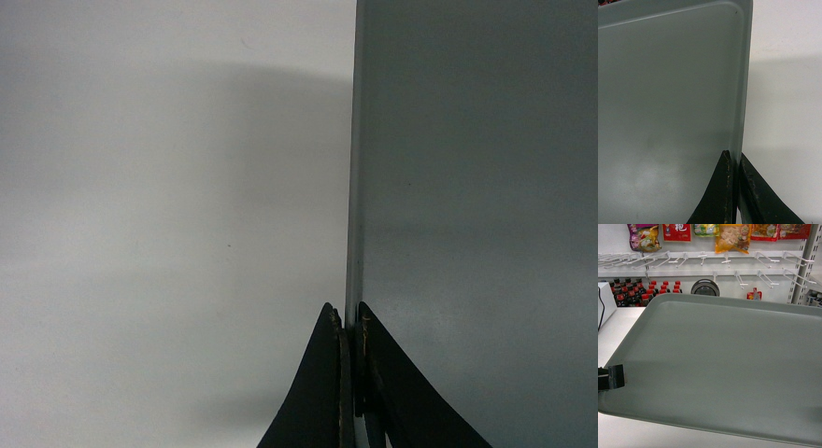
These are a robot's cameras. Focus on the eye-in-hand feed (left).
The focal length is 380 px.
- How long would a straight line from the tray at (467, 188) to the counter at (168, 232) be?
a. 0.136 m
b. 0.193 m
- b
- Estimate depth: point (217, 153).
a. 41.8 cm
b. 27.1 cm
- b
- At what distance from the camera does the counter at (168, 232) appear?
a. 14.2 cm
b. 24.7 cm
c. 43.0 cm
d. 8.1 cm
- b
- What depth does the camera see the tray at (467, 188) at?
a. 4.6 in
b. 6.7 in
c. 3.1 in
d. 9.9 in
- a
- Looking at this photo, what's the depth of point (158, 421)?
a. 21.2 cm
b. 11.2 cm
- a
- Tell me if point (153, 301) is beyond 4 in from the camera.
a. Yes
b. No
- a
